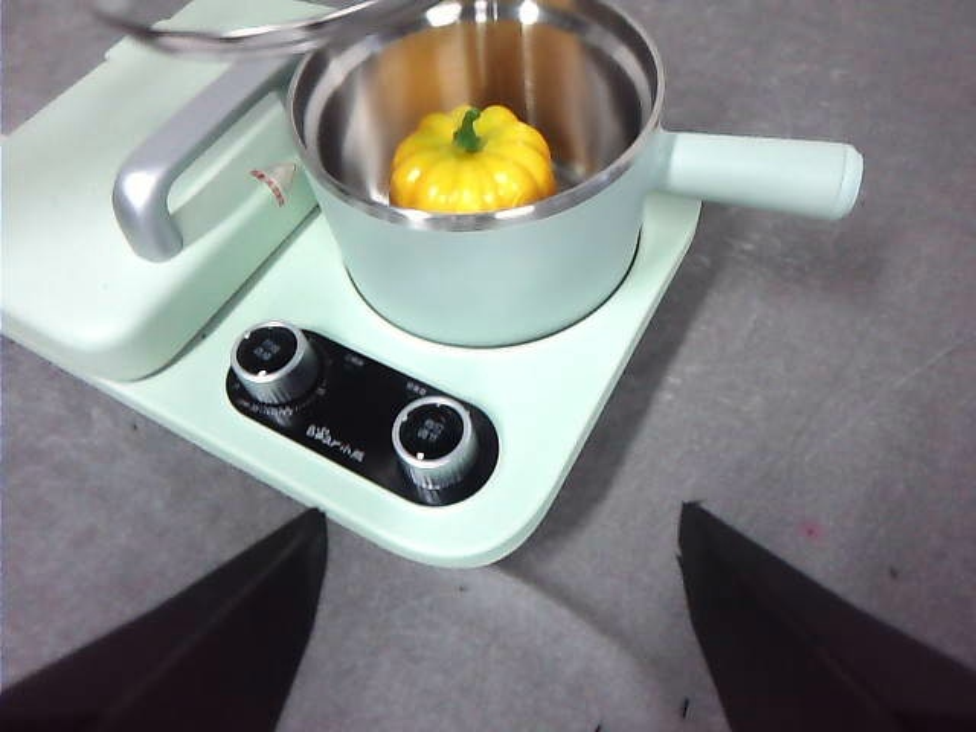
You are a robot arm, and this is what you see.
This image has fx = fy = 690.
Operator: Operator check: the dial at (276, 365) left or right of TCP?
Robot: left
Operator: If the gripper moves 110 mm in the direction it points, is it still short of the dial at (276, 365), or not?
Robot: yes
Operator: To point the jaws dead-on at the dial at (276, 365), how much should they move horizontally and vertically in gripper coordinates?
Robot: left by 97 mm; down by 36 mm
